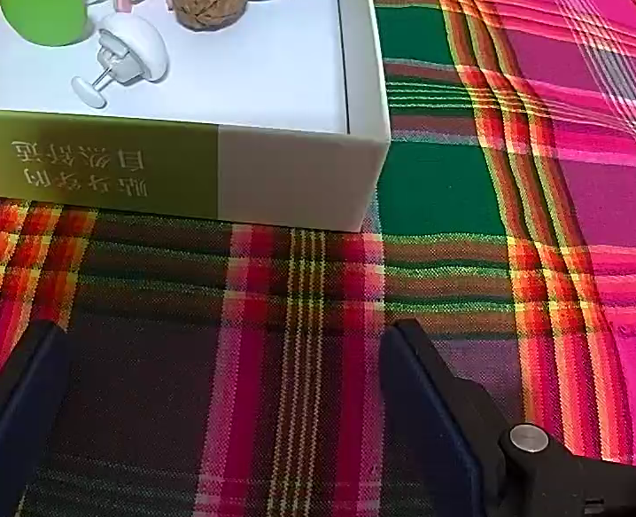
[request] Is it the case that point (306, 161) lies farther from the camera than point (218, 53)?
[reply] no
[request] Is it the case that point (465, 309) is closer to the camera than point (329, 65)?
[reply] yes
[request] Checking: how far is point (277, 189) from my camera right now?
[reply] The depth is 12.7 cm.
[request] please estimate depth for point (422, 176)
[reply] It's 15.7 cm away.
